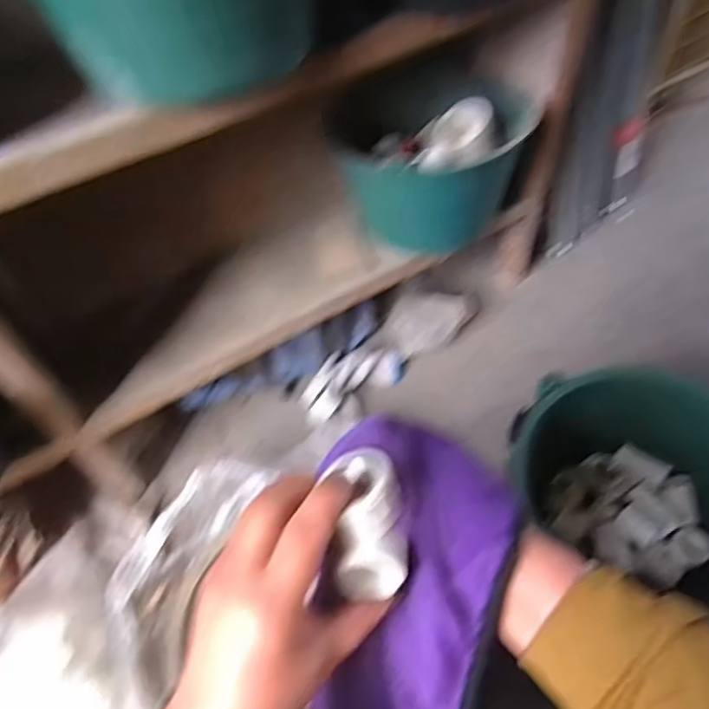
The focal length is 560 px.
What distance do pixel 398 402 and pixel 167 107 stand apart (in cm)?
60.7

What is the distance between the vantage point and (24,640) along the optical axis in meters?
0.638

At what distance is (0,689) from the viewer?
0.638m

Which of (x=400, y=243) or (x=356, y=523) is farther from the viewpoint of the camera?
(x=400, y=243)

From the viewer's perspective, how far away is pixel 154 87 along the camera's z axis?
436 mm

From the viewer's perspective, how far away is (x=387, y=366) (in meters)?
0.929

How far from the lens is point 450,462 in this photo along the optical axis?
1.007 feet

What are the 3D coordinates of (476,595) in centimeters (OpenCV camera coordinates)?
(6.3, 12.4, 28.8)

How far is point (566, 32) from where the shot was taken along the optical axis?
68.2cm

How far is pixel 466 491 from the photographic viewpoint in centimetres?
29.8

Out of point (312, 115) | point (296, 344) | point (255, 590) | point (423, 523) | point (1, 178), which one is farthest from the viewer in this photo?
point (296, 344)

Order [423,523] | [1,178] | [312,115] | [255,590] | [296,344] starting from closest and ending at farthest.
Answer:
[255,590] → [423,523] → [1,178] → [312,115] → [296,344]

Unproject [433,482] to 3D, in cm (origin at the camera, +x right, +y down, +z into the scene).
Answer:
(4.2, 6.8, 29.7)

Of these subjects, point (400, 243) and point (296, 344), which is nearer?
point (400, 243)

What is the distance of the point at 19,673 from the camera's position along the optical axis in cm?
64.0

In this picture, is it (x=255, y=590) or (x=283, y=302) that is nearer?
(x=255, y=590)

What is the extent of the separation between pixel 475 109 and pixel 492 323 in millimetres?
406

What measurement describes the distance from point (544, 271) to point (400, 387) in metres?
0.332

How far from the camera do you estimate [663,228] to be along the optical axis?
1372 millimetres

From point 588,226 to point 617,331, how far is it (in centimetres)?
27.9

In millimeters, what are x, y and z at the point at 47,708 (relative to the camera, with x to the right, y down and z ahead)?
(-351, 405, 640)

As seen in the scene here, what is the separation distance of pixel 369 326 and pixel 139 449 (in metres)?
0.420

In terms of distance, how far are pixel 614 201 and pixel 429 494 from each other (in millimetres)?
1068
